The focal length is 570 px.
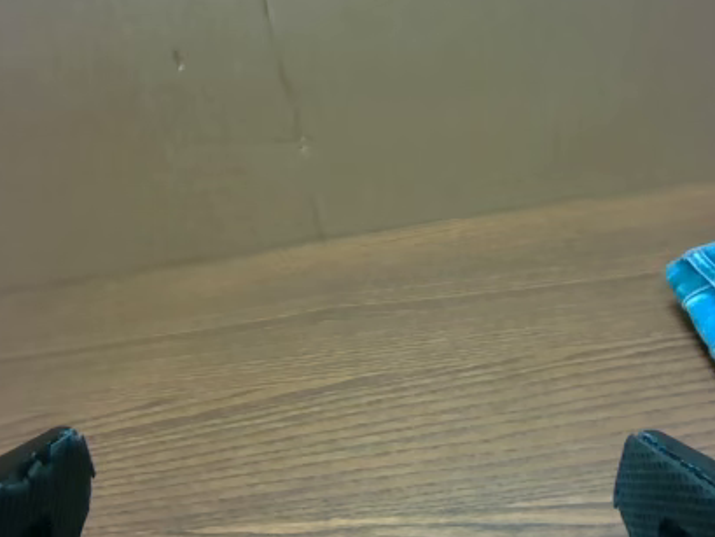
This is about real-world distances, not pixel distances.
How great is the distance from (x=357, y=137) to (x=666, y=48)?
0.307 meters

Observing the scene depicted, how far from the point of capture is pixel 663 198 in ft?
1.883

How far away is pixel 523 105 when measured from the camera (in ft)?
1.839

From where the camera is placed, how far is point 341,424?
0.376 m

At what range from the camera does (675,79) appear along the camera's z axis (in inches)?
21.25

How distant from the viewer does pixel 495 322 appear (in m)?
0.441

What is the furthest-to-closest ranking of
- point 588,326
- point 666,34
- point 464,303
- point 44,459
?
1. point 666,34
2. point 464,303
3. point 588,326
4. point 44,459

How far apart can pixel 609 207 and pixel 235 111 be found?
396 millimetres

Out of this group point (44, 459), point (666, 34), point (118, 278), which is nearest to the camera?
point (44, 459)

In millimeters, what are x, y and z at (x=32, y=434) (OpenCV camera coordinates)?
(-249, 127, 434)

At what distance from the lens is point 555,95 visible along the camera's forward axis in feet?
1.815

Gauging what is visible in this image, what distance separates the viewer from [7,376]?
52.1 centimetres

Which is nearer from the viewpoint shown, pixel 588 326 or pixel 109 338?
pixel 588 326

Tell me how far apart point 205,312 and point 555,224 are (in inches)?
14.10

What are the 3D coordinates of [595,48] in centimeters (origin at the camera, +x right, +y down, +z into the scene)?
(22.6, -20.9, 53.1)

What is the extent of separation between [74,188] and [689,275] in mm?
604

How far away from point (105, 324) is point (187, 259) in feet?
0.416

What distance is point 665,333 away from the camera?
1.281ft

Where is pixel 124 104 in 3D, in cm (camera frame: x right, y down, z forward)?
(-24.2, -17.1, 58.1)

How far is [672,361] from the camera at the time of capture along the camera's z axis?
365 mm

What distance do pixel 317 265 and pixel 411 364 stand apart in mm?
212

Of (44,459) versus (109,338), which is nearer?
(44,459)

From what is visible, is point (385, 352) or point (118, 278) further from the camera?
point (118, 278)
